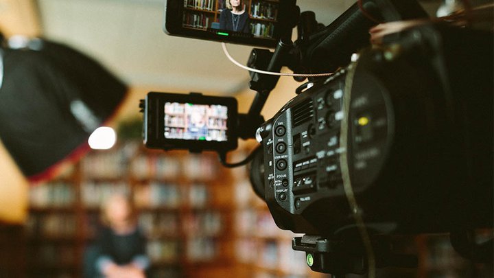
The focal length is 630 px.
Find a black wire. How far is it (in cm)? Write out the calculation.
Position in the image: (241, 163)
Edge pixels: (221, 163), (261, 148)
Size in pixels = √((261 − 221)² + (163 − 148)²) = 43 px
Real size ≈ 6.3 cm
Depth = focal length × real size / size in pixels = 630 × 6.3 / 43 = 92.3 cm
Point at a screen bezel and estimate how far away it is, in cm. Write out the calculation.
Position in the image: (187, 144)
Edge pixels: (146, 119), (235, 126)
Size in pixels = √((235 − 146)² + (126 − 119)²) = 89 px
Real size ≈ 12.5 cm
Depth = focal length × real size / size in pixels = 630 × 12.5 / 89 = 88.5 cm
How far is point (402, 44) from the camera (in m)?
0.62
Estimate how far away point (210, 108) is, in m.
0.91
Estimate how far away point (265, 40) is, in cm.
81.3
